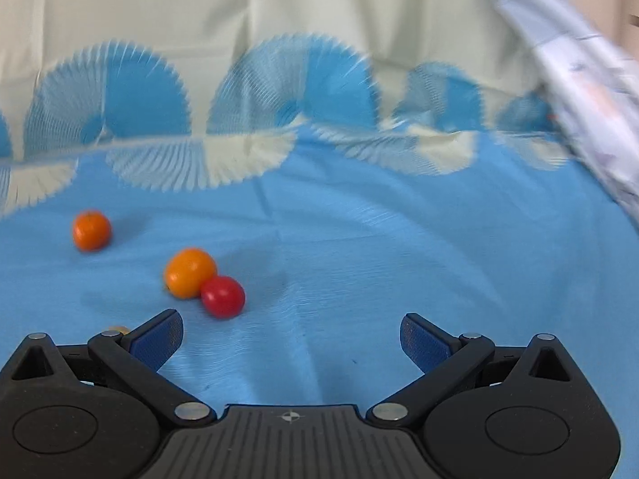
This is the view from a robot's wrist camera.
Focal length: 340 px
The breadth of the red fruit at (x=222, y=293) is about 3.0 cm.
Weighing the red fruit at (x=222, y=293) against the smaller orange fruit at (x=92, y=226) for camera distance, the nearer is the red fruit.
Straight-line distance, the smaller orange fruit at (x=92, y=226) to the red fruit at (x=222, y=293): 14.2 cm.
